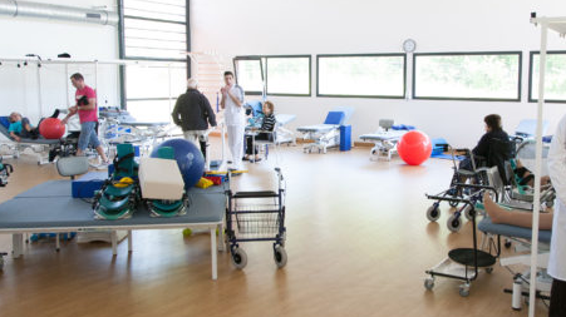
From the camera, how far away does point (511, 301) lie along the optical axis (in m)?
3.51

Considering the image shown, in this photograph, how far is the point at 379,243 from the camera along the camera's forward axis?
4856 mm

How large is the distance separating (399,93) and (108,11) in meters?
6.90

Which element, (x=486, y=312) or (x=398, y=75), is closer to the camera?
(x=486, y=312)

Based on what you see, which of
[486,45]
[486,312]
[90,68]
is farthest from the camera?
[90,68]

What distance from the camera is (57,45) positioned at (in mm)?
12120

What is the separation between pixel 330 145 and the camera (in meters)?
11.6

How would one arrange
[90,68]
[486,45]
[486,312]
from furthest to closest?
[90,68] > [486,45] > [486,312]

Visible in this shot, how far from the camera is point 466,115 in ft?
34.4

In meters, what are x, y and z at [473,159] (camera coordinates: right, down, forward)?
(1.96, 0.02, 5.25)

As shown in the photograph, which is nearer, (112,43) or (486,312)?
(486,312)

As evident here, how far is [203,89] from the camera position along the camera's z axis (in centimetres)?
1512

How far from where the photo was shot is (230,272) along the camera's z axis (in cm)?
426

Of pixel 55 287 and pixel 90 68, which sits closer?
pixel 55 287

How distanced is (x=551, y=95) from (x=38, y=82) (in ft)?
34.1

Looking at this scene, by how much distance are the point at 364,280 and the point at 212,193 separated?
1.62 meters

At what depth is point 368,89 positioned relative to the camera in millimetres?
11982

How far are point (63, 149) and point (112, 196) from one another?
5.86 meters

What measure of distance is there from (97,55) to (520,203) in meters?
11.1

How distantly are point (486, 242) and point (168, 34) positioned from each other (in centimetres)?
1165

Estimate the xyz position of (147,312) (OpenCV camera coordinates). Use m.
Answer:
(-0.86, 0.99, 3.60)

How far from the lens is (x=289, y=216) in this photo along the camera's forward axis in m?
5.95

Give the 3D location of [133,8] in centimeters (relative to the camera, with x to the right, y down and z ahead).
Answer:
(-366, -376, 1361)
